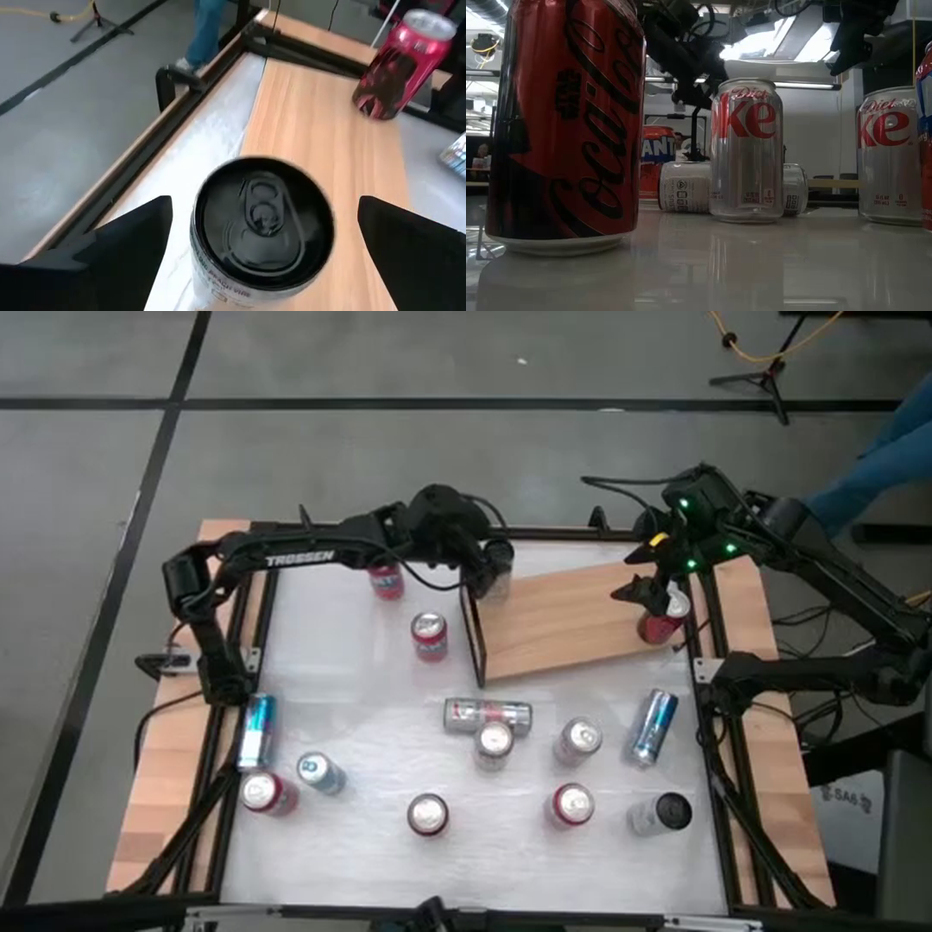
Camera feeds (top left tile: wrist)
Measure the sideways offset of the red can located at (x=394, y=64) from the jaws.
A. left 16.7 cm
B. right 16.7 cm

B

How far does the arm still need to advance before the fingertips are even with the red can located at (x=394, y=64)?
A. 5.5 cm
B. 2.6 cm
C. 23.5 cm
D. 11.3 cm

C

